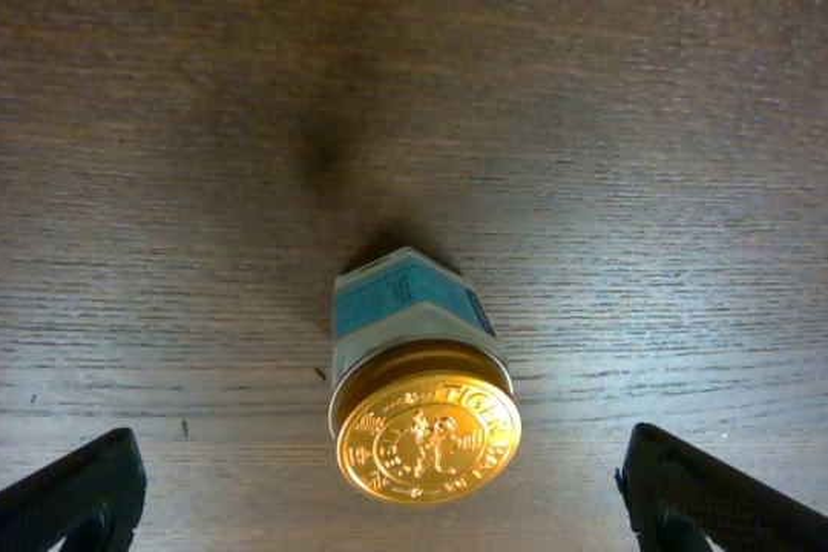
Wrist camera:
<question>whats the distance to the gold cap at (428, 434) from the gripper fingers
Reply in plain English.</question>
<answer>The gap between the jaw tips and the gold cap at (428, 434) is about 10 millimetres.</answer>
